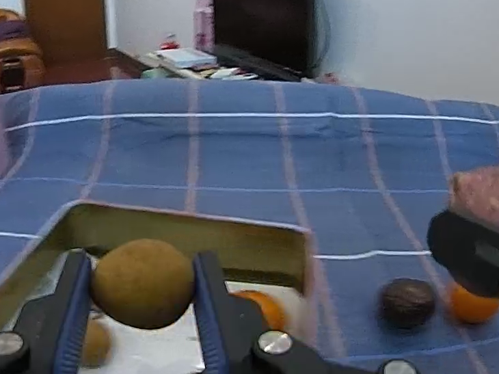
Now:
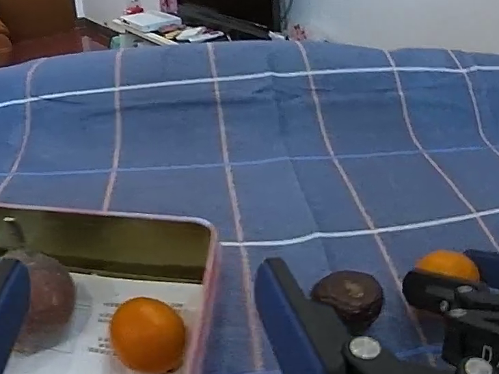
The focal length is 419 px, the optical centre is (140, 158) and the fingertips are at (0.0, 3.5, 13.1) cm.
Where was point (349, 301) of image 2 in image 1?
[409, 300]
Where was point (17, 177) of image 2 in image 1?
[98, 186]
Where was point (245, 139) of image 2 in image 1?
[308, 170]
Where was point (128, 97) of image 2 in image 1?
[203, 123]
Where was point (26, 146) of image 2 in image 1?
[104, 159]
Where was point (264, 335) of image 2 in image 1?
[341, 328]
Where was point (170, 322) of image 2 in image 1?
[274, 312]
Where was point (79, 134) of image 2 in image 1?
[155, 153]
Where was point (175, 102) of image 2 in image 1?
[244, 132]
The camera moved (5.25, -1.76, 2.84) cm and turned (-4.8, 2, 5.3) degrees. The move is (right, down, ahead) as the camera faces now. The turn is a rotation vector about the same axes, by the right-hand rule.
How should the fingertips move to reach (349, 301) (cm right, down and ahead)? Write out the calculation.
In image 1: (409, 300)
Lens distortion: too large to triangulate
Depth by eye ≈ 17.0 cm
Right of the camera ≈ 9.7 cm
Down from the camera ≈ 6.6 cm
From the fingertips = (right, down, depth) - fingertips = (9.7, 6.6, 17.0) - (0.0, 3.5, 13.1) = (9.7, 3.1, 3.9) cm
Is that point where the fingertips would close? no
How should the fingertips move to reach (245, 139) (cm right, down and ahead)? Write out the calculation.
In image 1: (308, 170)
Lens distortion: too large to triangulate
Depth by eye ≈ 33.7 cm
Right of the camera ≈ 8.6 cm
Down from the camera ≈ -1.6 cm
From the fingertips = (right, down, depth) - fingertips = (8.6, -1.6, 33.7) - (0.0, 3.5, 13.1) = (8.6, -5.1, 20.6) cm
Is that point where the fingertips would close? no
